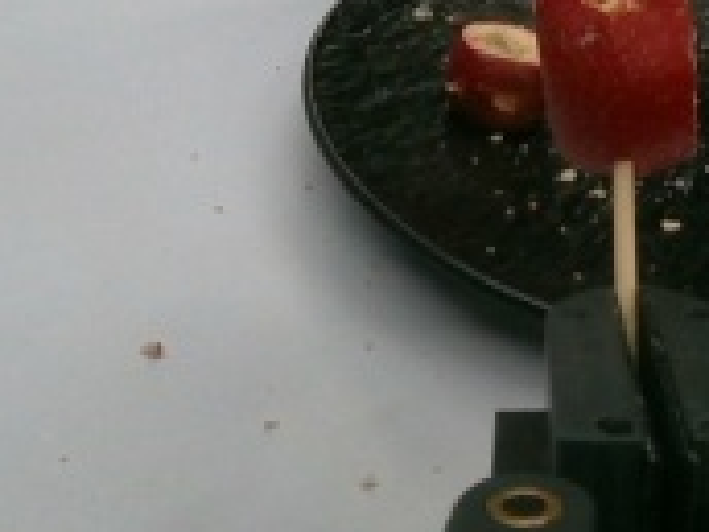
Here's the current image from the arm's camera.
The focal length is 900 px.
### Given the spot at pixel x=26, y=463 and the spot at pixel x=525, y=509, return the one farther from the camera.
the spot at pixel x=26, y=463

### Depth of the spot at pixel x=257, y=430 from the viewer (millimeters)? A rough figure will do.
181 mm

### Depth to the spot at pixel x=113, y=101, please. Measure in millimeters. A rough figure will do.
269 mm

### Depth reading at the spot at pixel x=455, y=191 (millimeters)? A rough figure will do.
211 mm

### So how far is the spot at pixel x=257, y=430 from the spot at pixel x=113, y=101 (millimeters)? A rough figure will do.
127 mm

